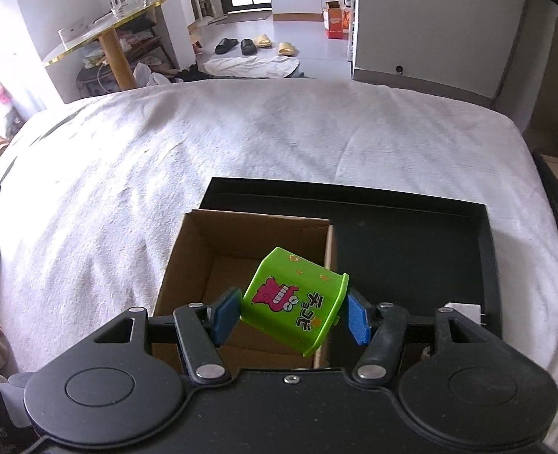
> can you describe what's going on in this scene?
a two-fingered gripper is holding a bright green container with a pink cartoon character on it, above an open brown box. a black tray sits beside the box, and both are on a pale cloth-covered surface. in the background there's a doorway area with some footwear on the floor.
> Is the cardboard box located at [218, 256] out past 20 cm from the camera? Return a boolean.
true
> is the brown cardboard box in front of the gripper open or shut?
open at the top
> Which of the point at [275, 199] and the tray located at [413, 249] is at the front, depth-wise? Reply in plain English.
The point at [275, 199] and the tray located at [413, 249] differ in depth, and the closer of them is the tray located at [413, 249].
> How far away from the viewer does the bedspread located at [247, 138] sit? Reply in plain English.
The bedspread located at [247, 138] appears at a camera distance of 47.2 cm.
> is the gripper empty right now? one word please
no
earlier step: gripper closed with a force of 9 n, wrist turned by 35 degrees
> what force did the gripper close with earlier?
9 n
